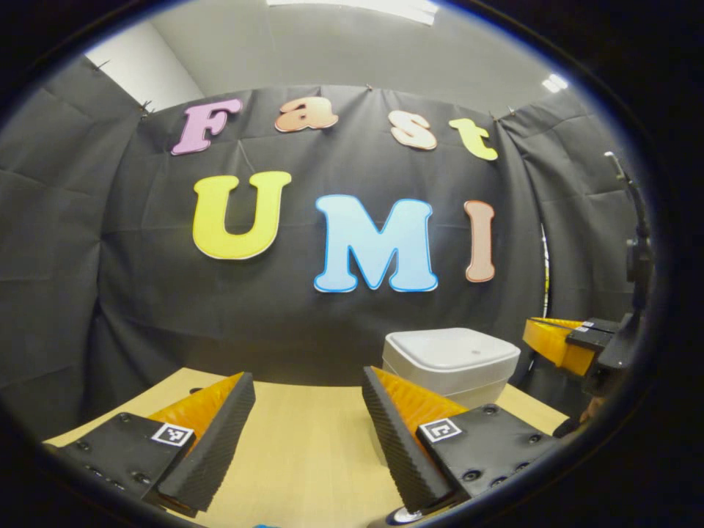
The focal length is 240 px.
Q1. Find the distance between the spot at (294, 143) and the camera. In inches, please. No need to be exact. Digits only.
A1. 30

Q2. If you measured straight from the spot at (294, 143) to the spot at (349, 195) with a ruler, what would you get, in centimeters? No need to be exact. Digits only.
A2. 32

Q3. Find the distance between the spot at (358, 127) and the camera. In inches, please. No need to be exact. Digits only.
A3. 31

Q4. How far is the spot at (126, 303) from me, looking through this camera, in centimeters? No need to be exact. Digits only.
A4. 58

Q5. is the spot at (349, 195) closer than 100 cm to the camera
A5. Yes

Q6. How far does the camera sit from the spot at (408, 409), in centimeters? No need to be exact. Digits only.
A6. 9

